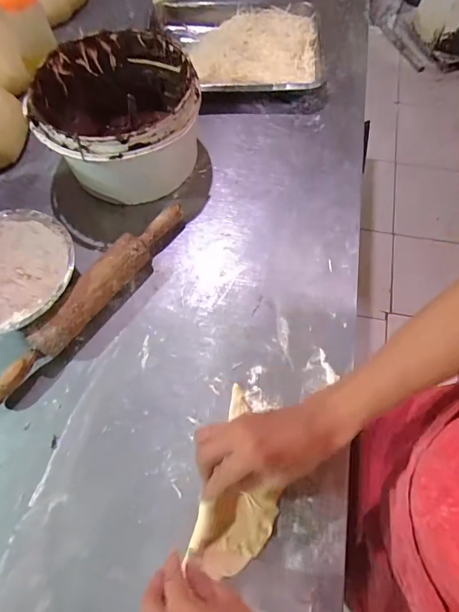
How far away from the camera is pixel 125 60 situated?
0.641 m

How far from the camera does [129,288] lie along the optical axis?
57.6 cm

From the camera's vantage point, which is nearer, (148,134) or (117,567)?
(117,567)

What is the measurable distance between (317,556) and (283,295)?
31.9 cm

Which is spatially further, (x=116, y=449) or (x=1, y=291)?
(x=1, y=291)

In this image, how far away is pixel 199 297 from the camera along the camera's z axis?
561mm

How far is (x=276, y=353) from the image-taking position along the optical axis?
525 mm

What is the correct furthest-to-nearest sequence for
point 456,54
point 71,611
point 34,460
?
point 456,54 > point 34,460 > point 71,611

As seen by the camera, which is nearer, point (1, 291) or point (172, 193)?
point (1, 291)

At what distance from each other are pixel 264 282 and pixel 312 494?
0.283 metres

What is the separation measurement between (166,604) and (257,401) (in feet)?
0.754

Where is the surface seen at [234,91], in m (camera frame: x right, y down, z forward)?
(0.008, -0.386, 0.696)

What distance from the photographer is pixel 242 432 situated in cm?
37.0

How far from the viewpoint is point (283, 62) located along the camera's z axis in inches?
28.50

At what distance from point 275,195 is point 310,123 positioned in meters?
0.178

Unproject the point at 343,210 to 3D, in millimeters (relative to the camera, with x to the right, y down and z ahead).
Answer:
(182, -151, 616)

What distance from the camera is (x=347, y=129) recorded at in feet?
2.317

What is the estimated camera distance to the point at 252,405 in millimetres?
491

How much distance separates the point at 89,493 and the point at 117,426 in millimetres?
81

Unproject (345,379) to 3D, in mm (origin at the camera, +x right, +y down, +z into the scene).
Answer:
(122, 78, 408)

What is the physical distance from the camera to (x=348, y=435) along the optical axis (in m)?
0.380

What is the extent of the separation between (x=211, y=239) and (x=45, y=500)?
0.411m

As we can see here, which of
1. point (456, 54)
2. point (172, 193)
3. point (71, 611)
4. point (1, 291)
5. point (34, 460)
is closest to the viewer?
point (71, 611)
